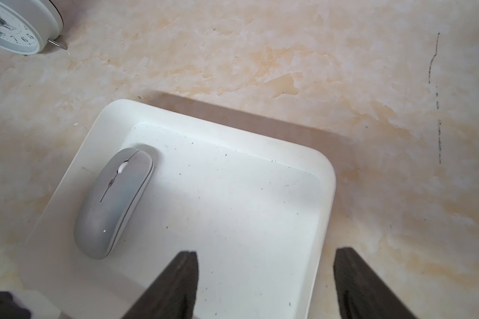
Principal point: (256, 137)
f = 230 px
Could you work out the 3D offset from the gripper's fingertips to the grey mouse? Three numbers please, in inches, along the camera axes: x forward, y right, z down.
(5.9, -6.0, 0.5)
